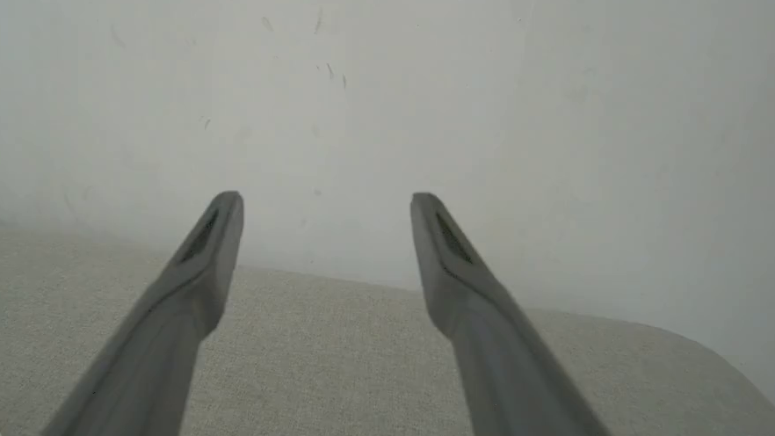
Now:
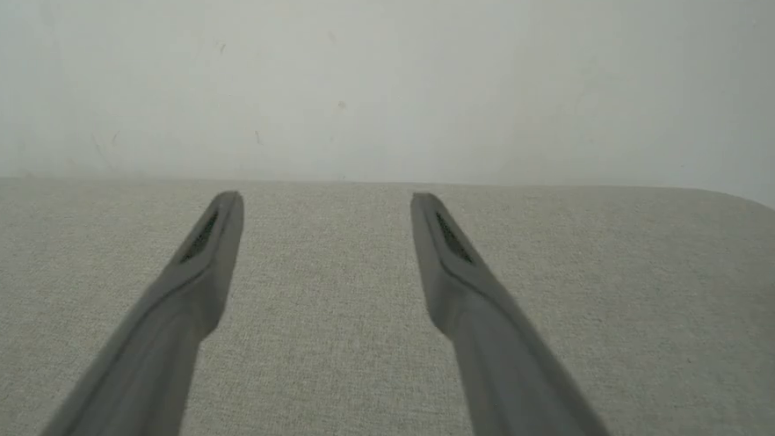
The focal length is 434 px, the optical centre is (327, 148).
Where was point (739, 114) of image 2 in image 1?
[704, 252]
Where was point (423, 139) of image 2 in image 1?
[394, 237]
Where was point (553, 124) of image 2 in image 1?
[523, 240]
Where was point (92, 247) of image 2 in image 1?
[35, 333]
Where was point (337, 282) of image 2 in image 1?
[280, 414]
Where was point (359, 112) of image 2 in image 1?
[334, 204]
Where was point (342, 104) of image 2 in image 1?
[318, 193]
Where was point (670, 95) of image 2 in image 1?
[638, 226]
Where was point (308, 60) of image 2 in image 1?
[290, 147]
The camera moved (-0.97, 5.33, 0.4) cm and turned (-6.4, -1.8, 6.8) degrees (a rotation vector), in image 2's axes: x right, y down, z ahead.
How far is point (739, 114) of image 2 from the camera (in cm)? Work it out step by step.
In image 1: (704, 252)
Lens distortion: too large to triangulate
Estimated depth ~ 48.6 cm
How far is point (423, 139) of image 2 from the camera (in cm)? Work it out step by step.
In image 1: (394, 237)
Lens distortion: small
Without the rotation = (394, 237) rotated by (6.4, 1.8, -6.8) degrees = (414, 179)
Parallax in y = 179 - 139 = 40 px
Pixels from centre = 179 - 148 = 31 px
Depth = (focal length * move down - pixels from centre * move ahead) / parallax = (434 * 5.33 - 31 * 0.4) / 40 = (2313.22 - 12.4) / 40 = 2300.82 / 40 = 57.5 cm
